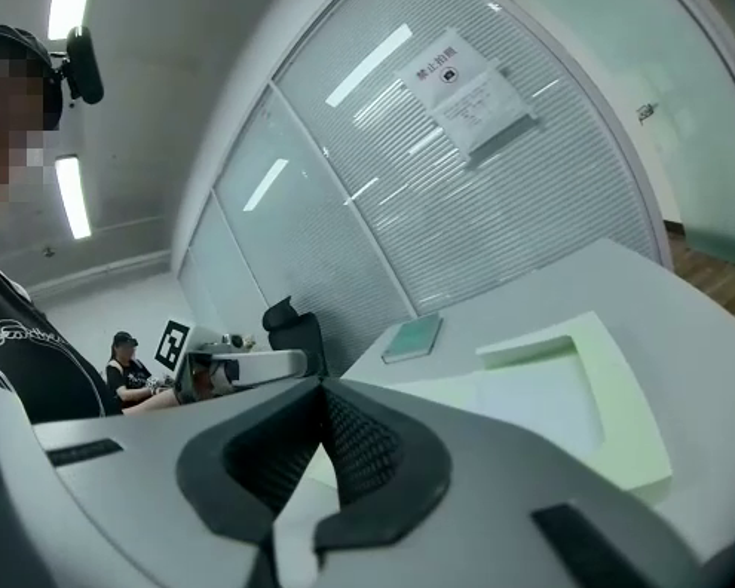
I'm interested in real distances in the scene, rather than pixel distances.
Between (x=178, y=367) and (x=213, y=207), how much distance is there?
2189 millimetres

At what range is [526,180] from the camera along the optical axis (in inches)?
28.70

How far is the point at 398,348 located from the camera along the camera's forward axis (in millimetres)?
817

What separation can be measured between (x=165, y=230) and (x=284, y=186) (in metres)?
3.029

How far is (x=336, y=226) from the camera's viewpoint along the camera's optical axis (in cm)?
118.3

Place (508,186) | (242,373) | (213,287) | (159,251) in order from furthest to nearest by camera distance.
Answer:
1. (159,251)
2. (213,287)
3. (508,186)
4. (242,373)

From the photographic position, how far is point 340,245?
3.979ft

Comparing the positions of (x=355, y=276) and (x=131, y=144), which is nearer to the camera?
(x=355, y=276)

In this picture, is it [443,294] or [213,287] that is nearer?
[443,294]

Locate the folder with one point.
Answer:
(627, 416)

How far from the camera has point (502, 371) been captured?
444 mm

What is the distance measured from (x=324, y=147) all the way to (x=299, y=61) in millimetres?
611

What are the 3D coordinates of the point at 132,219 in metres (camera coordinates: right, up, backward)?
(-3.862, 1.172, -2.374)

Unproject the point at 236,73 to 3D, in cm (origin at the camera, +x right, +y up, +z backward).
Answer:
(-94.2, 170.1, -105.5)

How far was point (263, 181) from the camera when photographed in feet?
4.329

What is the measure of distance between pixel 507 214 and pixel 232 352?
0.991m

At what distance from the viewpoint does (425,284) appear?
106.9cm

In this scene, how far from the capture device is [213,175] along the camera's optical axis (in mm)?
1554
